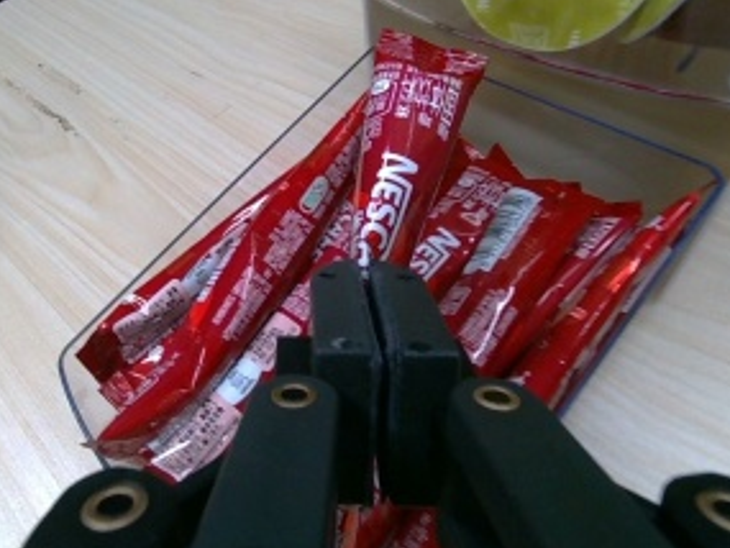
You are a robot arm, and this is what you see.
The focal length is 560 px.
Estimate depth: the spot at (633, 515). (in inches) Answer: 2.1
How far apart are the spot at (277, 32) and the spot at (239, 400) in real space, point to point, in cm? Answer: 28.1
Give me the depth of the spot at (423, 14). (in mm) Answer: 172
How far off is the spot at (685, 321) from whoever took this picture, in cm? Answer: 22.4
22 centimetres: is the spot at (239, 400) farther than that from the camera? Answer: no
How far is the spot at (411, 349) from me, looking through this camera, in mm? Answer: 77
